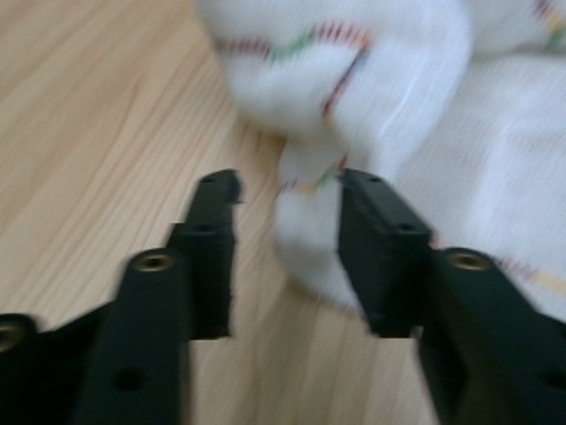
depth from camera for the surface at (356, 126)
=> Approximately 0.118 m
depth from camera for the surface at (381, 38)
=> Approximately 0.131 m
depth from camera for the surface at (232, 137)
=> Approximately 0.164 m
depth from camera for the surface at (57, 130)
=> Approximately 0.169 m
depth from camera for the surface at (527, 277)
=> Approximately 0.134 m
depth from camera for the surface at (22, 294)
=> Approximately 0.136 m
